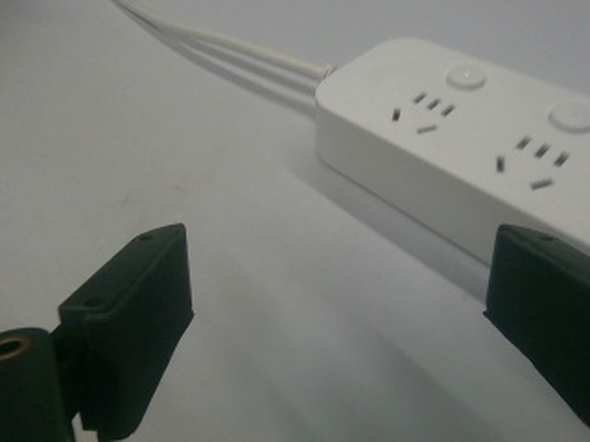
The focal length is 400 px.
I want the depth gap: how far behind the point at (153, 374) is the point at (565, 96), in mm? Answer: 73 millimeters.
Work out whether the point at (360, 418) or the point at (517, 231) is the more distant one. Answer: The point at (360, 418).
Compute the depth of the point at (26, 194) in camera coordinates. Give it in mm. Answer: 187 millimeters.
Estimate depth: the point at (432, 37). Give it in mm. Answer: 242 millimeters.
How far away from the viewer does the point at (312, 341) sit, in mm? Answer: 131 millimeters.
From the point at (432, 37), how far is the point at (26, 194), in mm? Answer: 238 millimeters.
